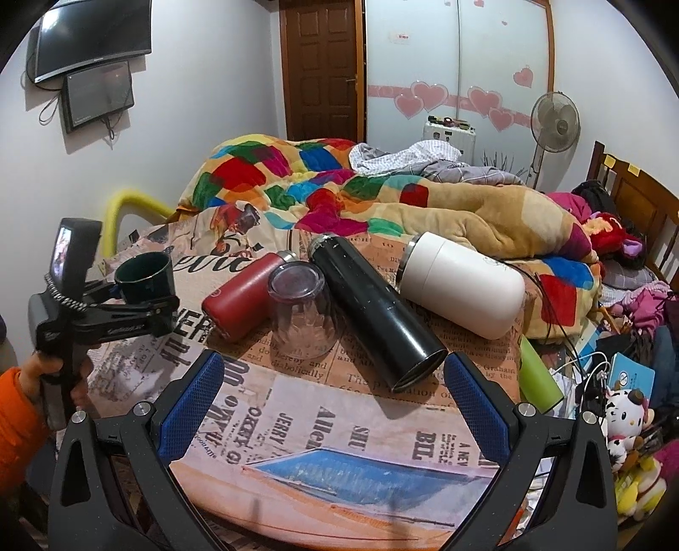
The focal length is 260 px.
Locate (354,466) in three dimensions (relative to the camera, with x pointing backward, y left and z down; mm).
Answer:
(-185, -20, 162)

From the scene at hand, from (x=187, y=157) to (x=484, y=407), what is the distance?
190.0 cm

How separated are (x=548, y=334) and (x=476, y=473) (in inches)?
14.95

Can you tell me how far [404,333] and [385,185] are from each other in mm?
617

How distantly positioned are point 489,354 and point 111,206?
1.520 metres

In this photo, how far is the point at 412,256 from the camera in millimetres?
267

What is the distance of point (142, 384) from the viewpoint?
243mm

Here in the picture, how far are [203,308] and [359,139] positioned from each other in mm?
2041

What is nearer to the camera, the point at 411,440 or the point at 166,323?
the point at 411,440

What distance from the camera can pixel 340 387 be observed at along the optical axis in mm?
244

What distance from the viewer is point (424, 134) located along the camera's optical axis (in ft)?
4.838

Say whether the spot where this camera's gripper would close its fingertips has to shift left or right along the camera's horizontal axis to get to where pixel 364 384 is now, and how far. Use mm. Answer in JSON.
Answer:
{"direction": "right", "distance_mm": 32}

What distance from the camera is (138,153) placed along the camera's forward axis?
40.59 inches

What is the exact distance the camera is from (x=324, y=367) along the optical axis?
26.1 cm

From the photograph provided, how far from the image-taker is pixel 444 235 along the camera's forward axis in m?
0.558

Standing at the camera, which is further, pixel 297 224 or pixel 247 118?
pixel 247 118

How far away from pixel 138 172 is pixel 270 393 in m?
1.480

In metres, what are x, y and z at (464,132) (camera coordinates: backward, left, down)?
(-1.341, -0.866, -0.956)

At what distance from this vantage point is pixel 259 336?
0.958 ft

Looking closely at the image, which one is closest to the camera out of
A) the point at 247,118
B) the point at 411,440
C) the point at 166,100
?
the point at 411,440

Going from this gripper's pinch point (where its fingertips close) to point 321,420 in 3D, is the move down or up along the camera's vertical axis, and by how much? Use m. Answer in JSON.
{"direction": "down", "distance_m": 0.094}

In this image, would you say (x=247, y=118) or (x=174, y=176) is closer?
(x=174, y=176)

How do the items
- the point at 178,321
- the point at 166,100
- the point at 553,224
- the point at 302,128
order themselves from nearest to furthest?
the point at 178,321 < the point at 553,224 < the point at 166,100 < the point at 302,128

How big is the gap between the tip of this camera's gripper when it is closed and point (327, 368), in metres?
0.141

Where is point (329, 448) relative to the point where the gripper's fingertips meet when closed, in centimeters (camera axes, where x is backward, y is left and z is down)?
(-7.0, 0.3, 11.3)

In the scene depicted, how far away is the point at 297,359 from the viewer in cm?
26.9

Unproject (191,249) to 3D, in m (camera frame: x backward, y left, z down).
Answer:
(-0.631, 0.373, -0.082)
